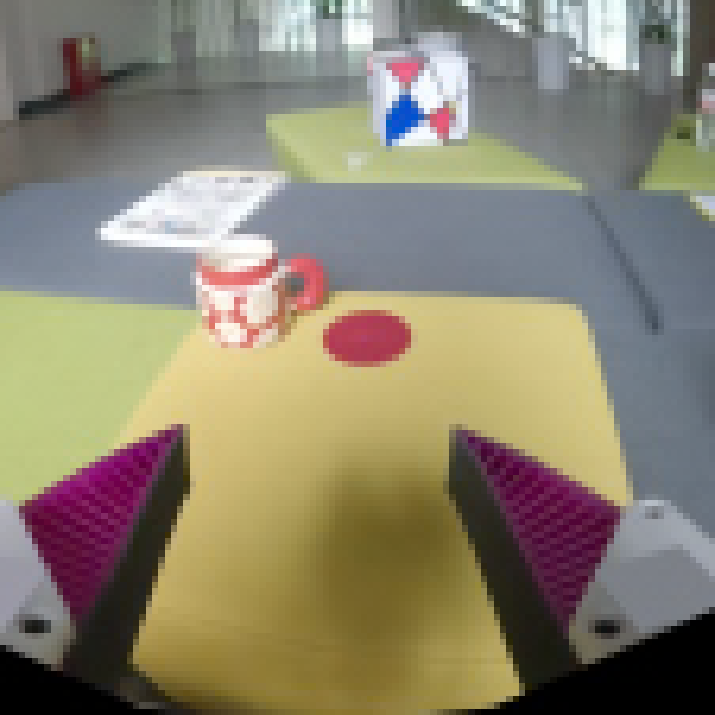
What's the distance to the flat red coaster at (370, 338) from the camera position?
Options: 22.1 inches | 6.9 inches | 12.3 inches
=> 22.1 inches
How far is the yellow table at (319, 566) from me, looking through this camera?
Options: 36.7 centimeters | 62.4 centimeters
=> 36.7 centimeters
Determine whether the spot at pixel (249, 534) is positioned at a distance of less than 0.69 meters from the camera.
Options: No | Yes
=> Yes
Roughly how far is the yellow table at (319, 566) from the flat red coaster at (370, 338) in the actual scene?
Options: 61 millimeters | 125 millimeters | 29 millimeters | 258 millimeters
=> 258 millimeters
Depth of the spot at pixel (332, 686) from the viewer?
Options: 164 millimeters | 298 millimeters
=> 298 millimeters
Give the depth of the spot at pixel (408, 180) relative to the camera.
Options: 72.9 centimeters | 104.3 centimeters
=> 104.3 centimeters
